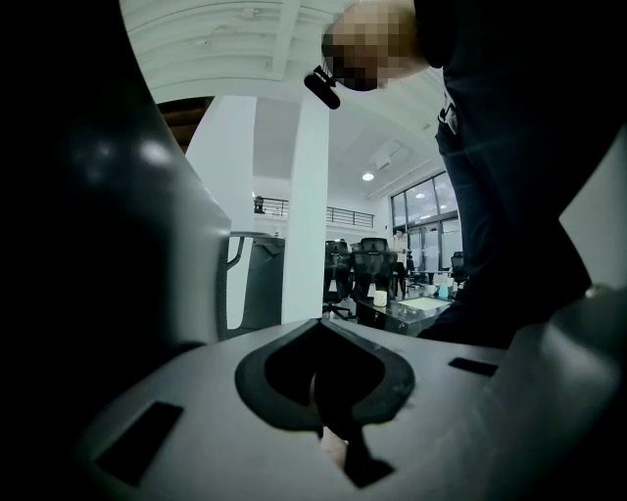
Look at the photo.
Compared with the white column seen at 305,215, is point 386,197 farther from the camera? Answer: yes
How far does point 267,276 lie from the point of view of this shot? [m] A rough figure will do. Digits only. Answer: 1.14
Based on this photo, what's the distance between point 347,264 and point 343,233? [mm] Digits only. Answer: 5374
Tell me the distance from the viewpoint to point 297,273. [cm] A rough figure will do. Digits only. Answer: 78
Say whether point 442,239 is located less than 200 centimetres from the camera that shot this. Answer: no
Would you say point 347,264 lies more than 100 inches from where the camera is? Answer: no
